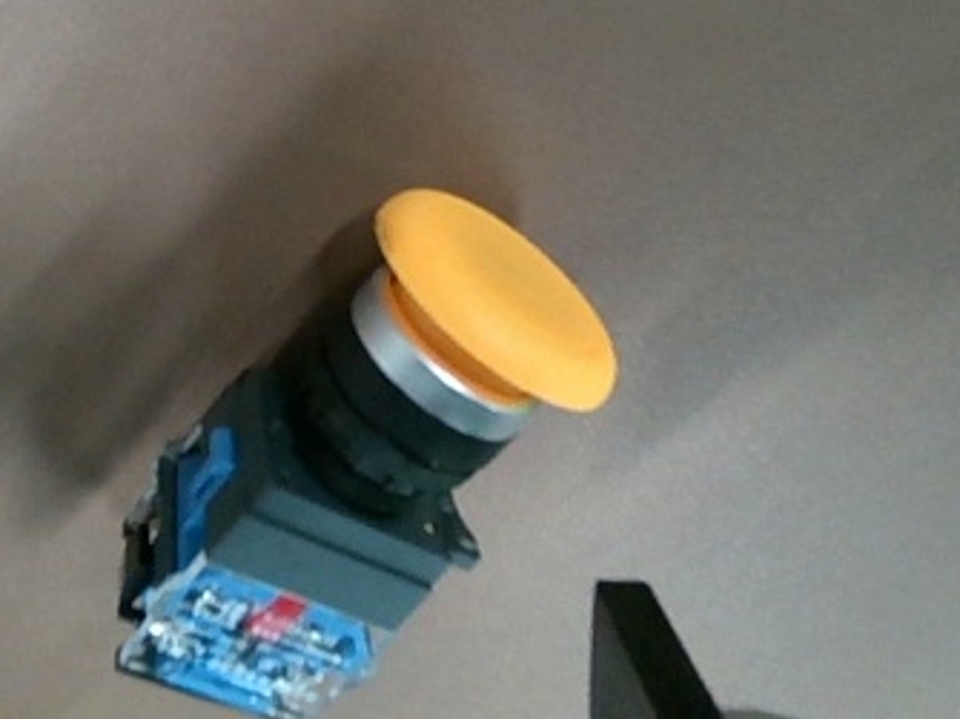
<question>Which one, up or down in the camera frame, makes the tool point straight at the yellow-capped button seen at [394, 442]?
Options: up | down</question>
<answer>up</answer>
